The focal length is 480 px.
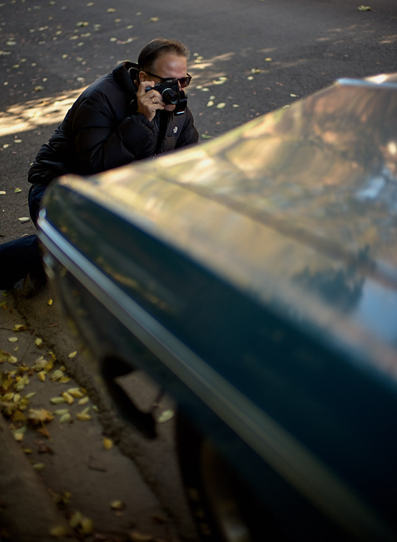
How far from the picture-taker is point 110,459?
2.16 metres

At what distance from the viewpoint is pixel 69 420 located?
92.1 inches

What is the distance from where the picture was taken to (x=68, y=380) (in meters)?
2.56

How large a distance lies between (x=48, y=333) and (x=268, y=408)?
212 centimetres

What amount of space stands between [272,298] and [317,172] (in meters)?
0.55

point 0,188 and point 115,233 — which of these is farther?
point 0,188

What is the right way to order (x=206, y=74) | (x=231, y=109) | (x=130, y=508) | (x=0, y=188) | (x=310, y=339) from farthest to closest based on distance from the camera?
(x=206, y=74)
(x=231, y=109)
(x=0, y=188)
(x=130, y=508)
(x=310, y=339)

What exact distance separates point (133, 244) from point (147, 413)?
821mm

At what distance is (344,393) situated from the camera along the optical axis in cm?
95

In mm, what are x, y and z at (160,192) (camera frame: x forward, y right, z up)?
(1509, -117, 244)

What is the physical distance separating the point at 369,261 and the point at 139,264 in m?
0.62

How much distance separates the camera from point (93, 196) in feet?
5.29

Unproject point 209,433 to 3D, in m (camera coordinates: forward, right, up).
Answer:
(1.23, 0.03, -0.41)

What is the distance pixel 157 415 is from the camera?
2.29 meters

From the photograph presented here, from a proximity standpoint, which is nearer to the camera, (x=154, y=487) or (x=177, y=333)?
(x=177, y=333)

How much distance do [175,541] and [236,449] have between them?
35.8 inches

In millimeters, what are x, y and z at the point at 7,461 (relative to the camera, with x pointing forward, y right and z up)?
(2021, -797, -796)

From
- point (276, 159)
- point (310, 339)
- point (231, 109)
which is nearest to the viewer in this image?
point (310, 339)

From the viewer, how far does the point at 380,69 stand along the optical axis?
19.3 feet

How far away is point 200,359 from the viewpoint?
46.8 inches

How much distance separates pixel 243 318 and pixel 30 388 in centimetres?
179

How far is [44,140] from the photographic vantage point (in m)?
5.24

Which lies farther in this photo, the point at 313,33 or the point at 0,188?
the point at 313,33
